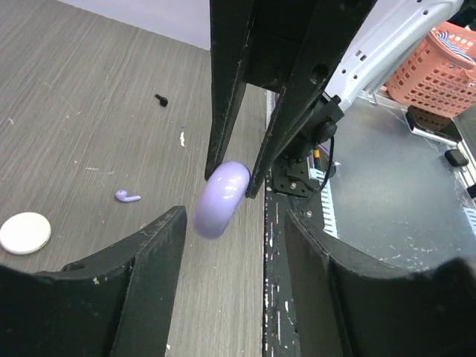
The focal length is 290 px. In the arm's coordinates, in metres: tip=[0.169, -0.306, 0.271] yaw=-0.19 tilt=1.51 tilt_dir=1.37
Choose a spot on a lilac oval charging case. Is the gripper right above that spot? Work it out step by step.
Lilac oval charging case: at (222, 196)
Going straight down, the gripper lands at: (232, 215)
Gap right in the picture ≈ -0.007 m
Gap up in the picture ≈ 0.007 m
Picture right, in the arm's axes = (cos(yaw), sin(yaw)) = (cos(-0.19), sin(-0.19)) = (0.982, -0.189)
Picture up, in the arm's axes = (-sin(yaw), cos(yaw)) = (0.189, 0.982)
Move = gap right × picture right + gap up × picture up = -0.007 × (0.982, -0.189) + 0.007 × (0.189, 0.982) = (-0.006, 0.008) m
Goal = tip + move = (0.169, -0.306) + (-0.006, 0.008) = (0.163, -0.298) m
Distance to move = √((-0.006)² + 0.008²) = 0.010 m
Lined up (within 0.02 m)? 0.010 < 0.02, so yes
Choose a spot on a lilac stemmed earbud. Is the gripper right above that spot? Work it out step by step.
Lilac stemmed earbud: at (121, 193)
Going straight down, the gripper lands at: (232, 215)
Gap right in the picture ≈ -0.097 m
Gap up in the picture ≈ 0.144 m
Picture right, in the arm's axes = (cos(yaw), sin(yaw)) = (cos(-0.19), sin(-0.19)) = (0.982, -0.189)
Picture up, in the arm's axes = (-sin(yaw), cos(yaw)) = (0.189, 0.982)
Move = gap right × picture right + gap up × picture up = -0.097 × (0.982, -0.189) + 0.144 × (0.189, 0.982) = (-0.068, 0.160) m
Goal = tip + move = (0.169, -0.306) + (-0.068, 0.160) = (0.101, -0.146) m
Distance to move = √((-0.068)² + 0.160²) = 0.174 m
Lined up (within 0.02 m)? 0.174 ≥ 0.02, so no
